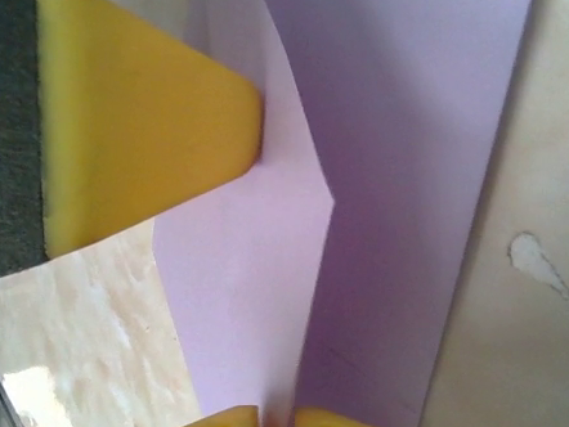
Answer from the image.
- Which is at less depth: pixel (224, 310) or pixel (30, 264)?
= pixel (30, 264)
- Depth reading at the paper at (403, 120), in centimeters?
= 9.6
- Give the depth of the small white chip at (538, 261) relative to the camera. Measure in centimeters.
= 7.9
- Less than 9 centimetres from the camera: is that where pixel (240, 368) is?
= No.
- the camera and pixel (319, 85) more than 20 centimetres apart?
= No.
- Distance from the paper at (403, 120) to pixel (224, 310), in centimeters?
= 6.8
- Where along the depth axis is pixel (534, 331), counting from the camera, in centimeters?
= 7.9
